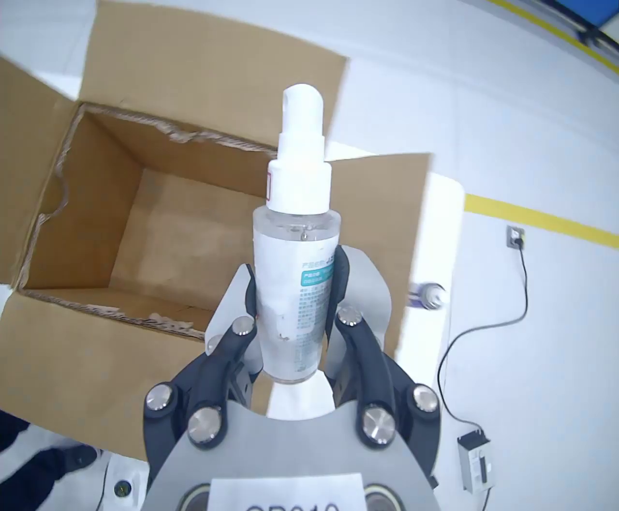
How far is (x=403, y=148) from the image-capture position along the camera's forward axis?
1.149 metres

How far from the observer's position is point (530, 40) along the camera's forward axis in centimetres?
135.5

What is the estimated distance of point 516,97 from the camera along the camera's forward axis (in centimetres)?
129.2

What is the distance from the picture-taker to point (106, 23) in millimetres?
238

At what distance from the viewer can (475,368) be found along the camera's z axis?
1.056 m

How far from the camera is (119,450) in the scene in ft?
0.686

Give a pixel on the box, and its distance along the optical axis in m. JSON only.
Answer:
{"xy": [86, 193], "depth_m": 0.308}

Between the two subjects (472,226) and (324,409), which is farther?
(472,226)

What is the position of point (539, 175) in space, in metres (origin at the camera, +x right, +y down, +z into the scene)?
(1.392, -0.448, 1.257)

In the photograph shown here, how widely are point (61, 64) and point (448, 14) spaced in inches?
85.80

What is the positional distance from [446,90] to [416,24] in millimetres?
446

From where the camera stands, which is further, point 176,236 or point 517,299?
point 517,299

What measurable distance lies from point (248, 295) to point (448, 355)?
4.097 ft

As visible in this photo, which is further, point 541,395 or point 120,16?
point 541,395

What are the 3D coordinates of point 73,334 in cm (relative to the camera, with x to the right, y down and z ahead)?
(-23.1, 8.3, 22.6)

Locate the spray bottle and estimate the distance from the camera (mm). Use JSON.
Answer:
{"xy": [295, 193], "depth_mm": 86}

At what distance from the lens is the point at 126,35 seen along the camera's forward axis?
0.242 metres

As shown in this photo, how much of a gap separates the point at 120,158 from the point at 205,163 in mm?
140

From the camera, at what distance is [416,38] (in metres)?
1.228
